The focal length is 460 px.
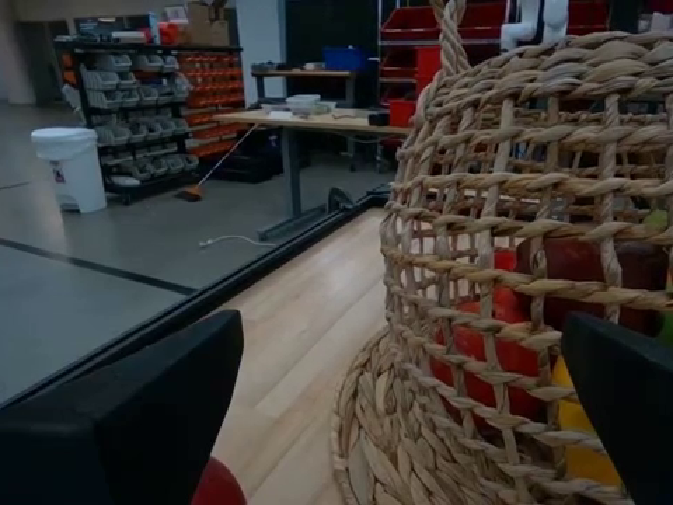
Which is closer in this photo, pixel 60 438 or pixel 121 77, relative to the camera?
pixel 60 438

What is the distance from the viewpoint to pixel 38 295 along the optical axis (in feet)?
8.238

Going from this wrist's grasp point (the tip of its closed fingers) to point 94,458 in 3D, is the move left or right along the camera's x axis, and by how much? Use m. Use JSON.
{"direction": "left", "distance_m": 0.048}

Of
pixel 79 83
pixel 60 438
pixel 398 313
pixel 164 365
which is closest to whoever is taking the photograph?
pixel 60 438

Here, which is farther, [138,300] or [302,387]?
[138,300]

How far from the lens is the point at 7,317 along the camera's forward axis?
2.306 metres

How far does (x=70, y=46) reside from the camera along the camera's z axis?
3.548 metres

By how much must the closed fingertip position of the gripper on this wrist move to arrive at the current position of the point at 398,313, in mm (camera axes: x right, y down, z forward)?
(20, 17, 164)

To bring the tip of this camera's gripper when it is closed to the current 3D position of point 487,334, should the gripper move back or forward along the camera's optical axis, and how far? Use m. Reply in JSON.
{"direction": "forward", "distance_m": 0.092}

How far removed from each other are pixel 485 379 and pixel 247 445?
0.601 feet

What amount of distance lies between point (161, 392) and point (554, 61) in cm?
20.9

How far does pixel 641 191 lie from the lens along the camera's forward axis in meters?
0.161

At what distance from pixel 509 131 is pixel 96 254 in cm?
320.7

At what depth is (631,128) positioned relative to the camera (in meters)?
0.166

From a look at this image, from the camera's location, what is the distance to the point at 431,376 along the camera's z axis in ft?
0.808

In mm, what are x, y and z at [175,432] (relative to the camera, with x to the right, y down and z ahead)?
(-27, 30, 78)

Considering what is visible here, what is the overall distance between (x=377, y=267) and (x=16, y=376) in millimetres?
1920

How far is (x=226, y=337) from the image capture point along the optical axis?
0.319 feet

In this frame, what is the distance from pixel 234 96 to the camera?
15.166 ft

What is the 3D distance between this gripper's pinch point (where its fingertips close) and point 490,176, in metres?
0.122

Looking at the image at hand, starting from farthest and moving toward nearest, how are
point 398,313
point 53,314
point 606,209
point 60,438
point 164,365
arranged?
point 53,314, point 398,313, point 606,209, point 164,365, point 60,438

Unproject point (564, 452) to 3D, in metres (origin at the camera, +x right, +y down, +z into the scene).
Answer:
(0.099, 0.087, 0.188)

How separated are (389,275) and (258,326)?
211 mm

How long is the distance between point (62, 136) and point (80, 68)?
61.4cm

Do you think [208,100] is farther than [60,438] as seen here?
Yes

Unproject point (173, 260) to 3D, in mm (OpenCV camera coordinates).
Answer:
(-1001, 48, 2877)

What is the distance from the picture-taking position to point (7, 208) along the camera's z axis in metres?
3.917
